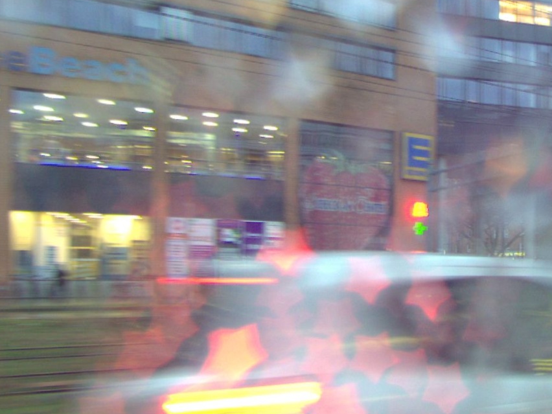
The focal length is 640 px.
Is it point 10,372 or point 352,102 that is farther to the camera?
point 10,372

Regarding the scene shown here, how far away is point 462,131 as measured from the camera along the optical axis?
46.7 m

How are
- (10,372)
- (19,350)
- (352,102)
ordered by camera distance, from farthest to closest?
(19,350), (10,372), (352,102)

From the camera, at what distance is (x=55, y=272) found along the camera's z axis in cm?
3390

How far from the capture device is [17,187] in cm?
3596

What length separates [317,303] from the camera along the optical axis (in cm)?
238

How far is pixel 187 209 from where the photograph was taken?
124 ft

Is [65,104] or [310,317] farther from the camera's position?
[65,104]

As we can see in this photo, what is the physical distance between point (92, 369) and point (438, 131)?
4067cm

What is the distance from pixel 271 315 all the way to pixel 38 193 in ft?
118

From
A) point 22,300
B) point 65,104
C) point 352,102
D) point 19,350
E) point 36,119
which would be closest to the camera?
point 352,102

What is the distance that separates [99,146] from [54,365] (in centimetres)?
2778

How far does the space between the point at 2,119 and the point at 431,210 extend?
1011 inches

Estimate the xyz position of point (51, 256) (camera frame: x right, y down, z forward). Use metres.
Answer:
(-11.58, 2.60, 36.08)

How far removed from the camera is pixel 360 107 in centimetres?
609

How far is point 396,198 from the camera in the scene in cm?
4200

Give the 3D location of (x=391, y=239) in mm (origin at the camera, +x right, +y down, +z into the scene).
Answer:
(7742, 2025, 41706)

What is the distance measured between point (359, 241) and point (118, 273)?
14.6m

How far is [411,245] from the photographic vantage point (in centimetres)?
4215

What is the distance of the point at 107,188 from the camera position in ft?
121

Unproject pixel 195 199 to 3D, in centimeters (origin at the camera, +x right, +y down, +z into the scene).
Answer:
(-438, -38, 3802)

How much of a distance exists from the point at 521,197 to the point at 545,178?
21.7 m

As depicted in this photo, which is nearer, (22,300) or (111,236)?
(22,300)
